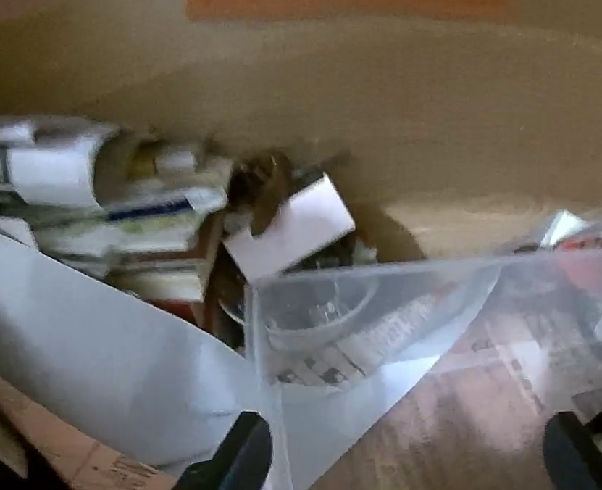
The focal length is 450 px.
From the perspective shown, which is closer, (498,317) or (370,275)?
(370,275)

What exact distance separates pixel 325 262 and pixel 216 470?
20.2 cm

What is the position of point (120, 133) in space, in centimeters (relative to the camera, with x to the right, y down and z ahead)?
(-11.2, -6.9, 25.0)

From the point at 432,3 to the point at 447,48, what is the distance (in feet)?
0.109

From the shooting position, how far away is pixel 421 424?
22.5cm

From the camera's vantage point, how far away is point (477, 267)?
0.225 m

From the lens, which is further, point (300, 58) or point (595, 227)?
point (595, 227)

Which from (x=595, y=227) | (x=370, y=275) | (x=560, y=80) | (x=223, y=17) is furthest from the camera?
(x=595, y=227)

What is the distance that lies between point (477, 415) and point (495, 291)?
78 mm

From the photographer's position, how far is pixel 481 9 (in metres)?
0.250

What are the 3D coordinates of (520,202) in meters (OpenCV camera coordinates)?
(0.179, -0.039, 0.336)

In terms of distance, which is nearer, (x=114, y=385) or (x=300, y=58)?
(x=114, y=385)

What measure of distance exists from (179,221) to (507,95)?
0.238 meters

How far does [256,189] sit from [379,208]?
113 millimetres

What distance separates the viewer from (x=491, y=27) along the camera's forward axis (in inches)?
10.14

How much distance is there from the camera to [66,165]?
16.4cm

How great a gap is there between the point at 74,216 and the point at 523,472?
0.260 metres

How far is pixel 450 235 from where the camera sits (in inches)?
13.82

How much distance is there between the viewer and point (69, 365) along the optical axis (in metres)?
0.183

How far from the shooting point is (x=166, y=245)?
195 mm

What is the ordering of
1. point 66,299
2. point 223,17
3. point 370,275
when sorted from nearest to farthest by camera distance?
point 66,299, point 370,275, point 223,17

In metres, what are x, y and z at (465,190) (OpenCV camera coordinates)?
(0.126, -0.044, 0.329)

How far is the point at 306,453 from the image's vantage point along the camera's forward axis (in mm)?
216
